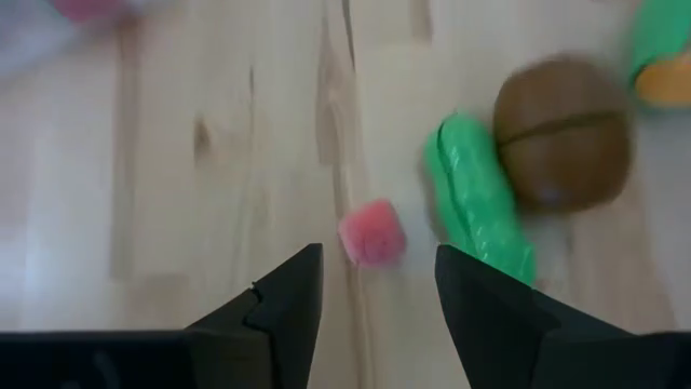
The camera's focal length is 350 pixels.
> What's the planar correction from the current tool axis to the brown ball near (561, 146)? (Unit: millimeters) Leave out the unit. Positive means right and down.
(77, -27)
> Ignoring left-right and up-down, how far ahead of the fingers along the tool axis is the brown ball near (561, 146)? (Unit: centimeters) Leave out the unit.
4.5
